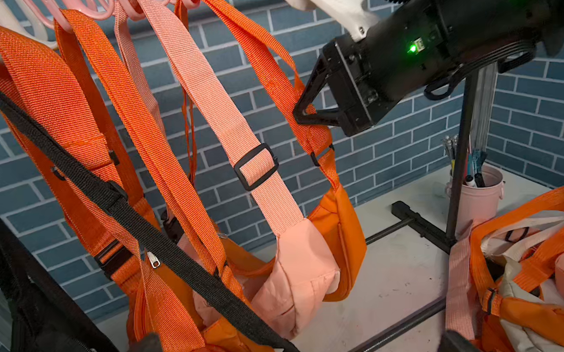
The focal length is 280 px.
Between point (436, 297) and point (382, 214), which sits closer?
point (436, 297)

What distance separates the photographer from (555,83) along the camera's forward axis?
0.60m

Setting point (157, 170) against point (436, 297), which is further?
point (436, 297)

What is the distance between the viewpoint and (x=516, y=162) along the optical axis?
28.96 inches

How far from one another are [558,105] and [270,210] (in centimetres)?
75.2

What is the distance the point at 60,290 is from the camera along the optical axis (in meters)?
0.31

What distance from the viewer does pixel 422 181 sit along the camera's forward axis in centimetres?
75.9

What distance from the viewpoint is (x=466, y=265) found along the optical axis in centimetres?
45.9

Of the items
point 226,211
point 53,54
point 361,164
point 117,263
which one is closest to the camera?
point 53,54

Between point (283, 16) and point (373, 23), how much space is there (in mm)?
378

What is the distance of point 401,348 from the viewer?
420 millimetres

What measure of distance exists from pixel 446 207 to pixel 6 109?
29.31 inches

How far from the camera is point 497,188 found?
0.51 m

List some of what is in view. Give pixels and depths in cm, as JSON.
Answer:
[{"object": "orange fabric bag", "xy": [341, 218], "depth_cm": 28.8}]

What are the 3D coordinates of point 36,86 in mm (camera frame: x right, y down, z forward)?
(-188, -65, 231)

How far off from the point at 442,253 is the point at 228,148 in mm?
492

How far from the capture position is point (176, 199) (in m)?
0.27

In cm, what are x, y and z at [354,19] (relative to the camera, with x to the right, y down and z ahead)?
(5.4, -10.8, 20.5)
